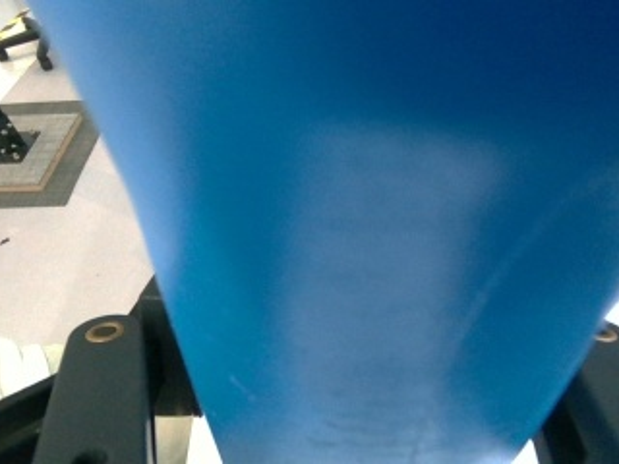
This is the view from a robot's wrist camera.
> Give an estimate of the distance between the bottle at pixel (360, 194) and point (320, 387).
3.2 centimeters
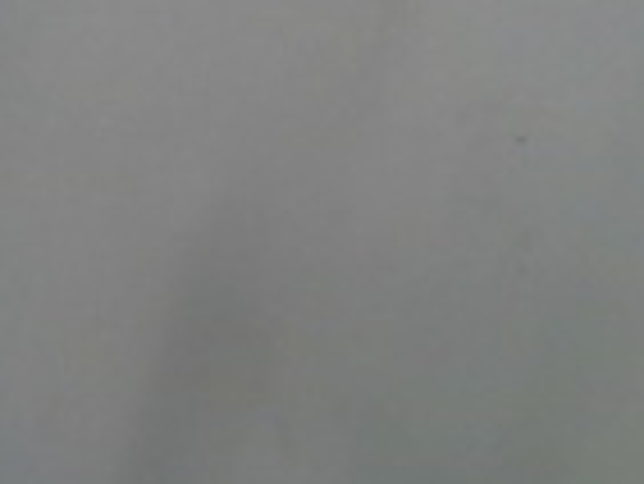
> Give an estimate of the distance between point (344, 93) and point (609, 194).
6.2 centimeters
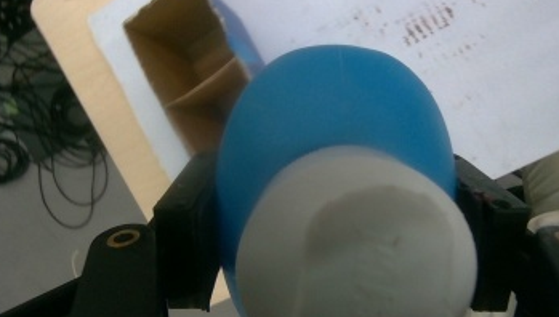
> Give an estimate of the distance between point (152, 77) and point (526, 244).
38.1 centimeters
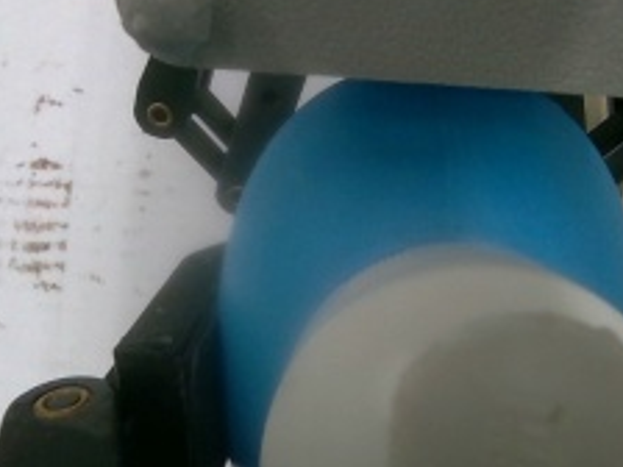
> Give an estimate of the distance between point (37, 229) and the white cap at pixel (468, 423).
32.8 centimeters
